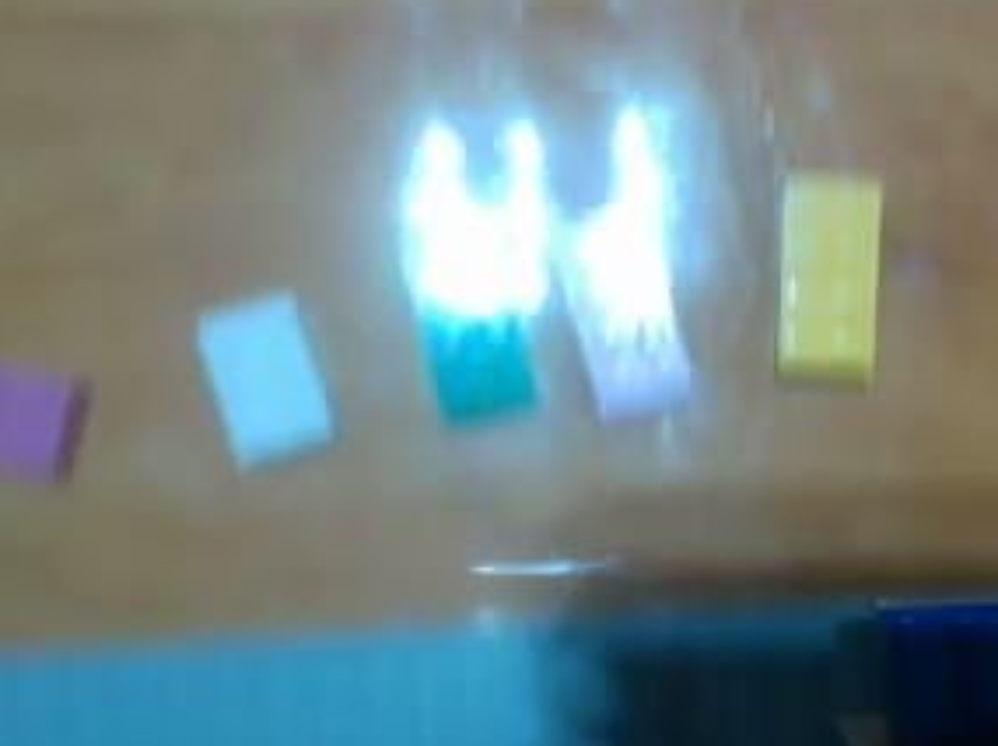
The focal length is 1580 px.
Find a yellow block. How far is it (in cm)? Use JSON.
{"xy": [835, 281], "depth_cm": 26.3}
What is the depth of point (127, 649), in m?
0.263
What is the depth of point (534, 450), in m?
0.269
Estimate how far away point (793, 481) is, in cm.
27.1
